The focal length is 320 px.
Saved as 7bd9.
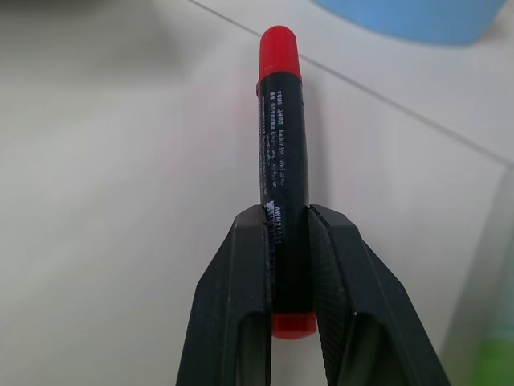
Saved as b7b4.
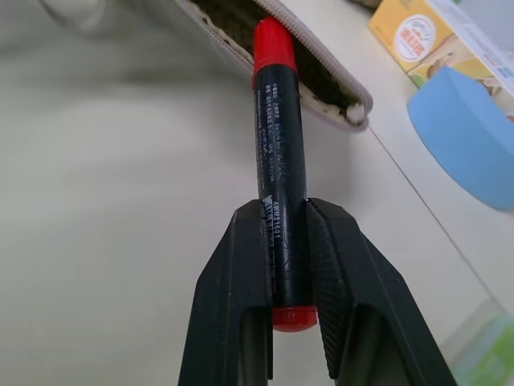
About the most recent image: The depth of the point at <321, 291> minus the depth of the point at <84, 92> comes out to -10.2 cm.
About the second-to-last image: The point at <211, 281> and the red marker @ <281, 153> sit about 5.0 cm from each other.
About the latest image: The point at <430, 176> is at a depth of 28.1 cm.
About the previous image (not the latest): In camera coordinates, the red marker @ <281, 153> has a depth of 10.0 cm.
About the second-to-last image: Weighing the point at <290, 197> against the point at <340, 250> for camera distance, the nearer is the point at <340, 250>.
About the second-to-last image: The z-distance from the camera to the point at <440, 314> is 10.5 cm.
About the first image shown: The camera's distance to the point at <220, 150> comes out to 12.7 cm.
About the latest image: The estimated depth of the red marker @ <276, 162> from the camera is 10.0 cm.
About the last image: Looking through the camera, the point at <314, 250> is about 8.0 cm away.
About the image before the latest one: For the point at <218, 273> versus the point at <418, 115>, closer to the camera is the point at <218, 273>.
